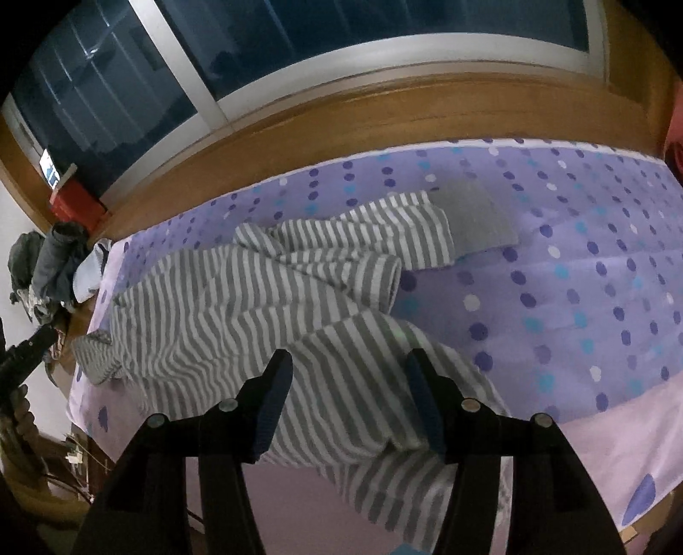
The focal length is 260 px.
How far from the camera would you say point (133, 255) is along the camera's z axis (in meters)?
0.382

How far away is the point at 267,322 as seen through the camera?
0.533 feet

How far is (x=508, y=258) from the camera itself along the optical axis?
16.2 cm

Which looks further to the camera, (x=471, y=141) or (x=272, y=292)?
(x=471, y=141)

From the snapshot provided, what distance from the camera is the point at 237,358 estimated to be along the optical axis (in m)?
0.165

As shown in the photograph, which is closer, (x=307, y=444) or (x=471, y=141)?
(x=307, y=444)

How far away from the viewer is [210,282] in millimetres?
191

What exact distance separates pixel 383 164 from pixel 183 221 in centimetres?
31.3

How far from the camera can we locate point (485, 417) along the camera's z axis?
0.067m

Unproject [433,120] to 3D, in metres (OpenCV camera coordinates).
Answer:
(0.099, -0.186, 0.232)

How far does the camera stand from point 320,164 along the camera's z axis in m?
0.291

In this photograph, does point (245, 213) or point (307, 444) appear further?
point (245, 213)

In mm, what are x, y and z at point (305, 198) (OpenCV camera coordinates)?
(-41, -97, 265)

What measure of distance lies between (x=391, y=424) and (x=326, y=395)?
0.036 m

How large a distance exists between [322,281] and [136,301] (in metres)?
0.185

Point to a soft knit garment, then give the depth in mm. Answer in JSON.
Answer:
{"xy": [264, 307], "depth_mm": 168}

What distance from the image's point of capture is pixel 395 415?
112 millimetres

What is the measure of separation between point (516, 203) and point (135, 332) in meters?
0.366
